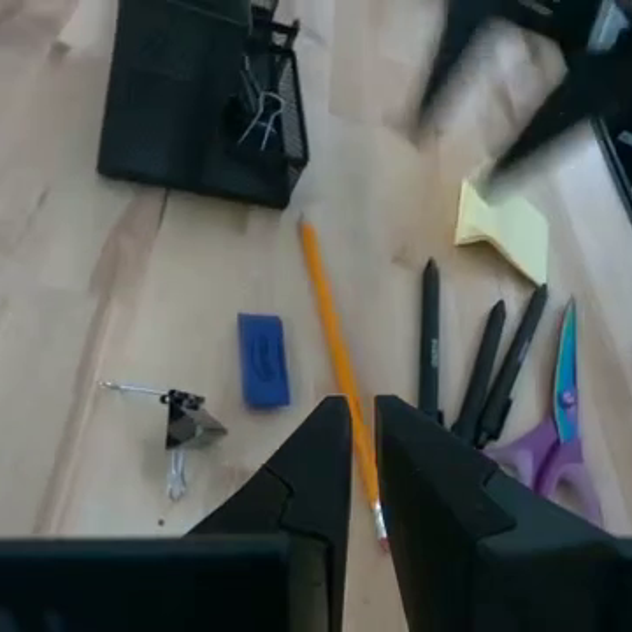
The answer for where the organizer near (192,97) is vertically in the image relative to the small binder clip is up.
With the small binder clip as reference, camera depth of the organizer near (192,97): farther.
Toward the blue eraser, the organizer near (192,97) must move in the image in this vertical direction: down.
